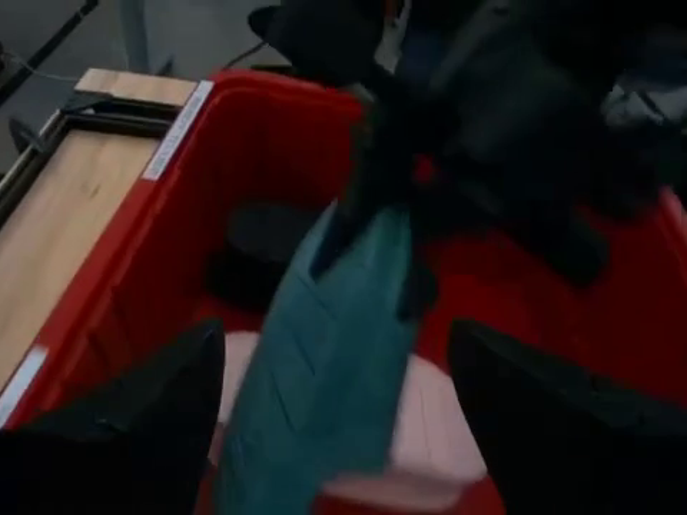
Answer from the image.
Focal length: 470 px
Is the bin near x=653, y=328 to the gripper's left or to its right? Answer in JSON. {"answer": "right"}
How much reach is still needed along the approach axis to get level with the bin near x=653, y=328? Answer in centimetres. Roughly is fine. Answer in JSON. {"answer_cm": 23}
